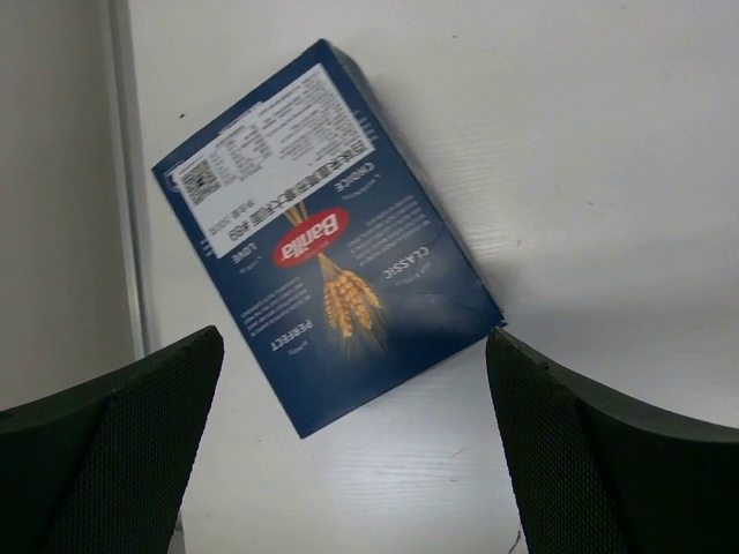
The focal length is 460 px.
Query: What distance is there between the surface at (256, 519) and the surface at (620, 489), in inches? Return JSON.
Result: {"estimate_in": 14.0}
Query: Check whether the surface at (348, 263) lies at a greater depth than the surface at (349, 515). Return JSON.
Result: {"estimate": false}
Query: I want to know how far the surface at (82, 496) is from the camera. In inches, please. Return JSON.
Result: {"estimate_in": 3.1}
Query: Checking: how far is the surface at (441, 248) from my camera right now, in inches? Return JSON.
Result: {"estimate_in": 9.6}
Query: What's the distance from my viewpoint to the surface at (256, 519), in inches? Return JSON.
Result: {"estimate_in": 14.0}
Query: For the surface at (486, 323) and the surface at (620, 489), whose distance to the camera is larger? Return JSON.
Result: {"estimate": "surface at (486, 323)"}
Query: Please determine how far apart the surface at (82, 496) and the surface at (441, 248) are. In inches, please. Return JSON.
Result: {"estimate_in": 7.7}
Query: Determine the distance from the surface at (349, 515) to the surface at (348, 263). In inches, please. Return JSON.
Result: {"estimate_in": 8.0}
